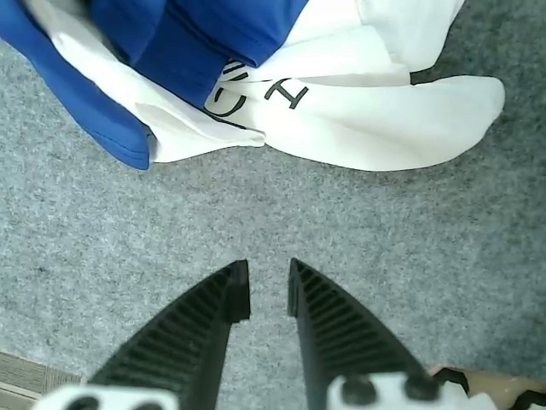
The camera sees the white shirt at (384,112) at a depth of 0.18 metres.
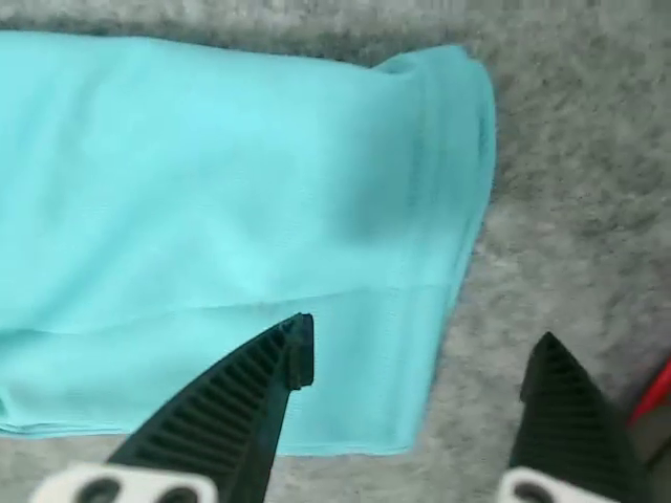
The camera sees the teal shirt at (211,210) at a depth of 0.16 metres.
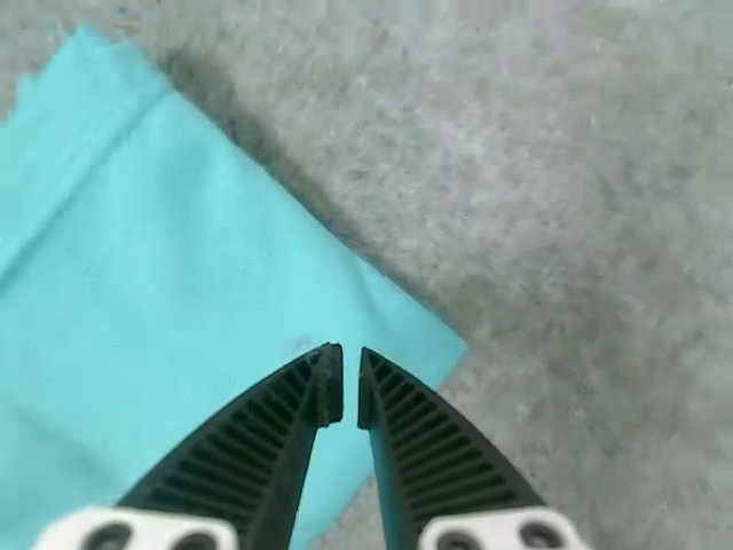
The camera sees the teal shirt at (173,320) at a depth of 0.19 metres.
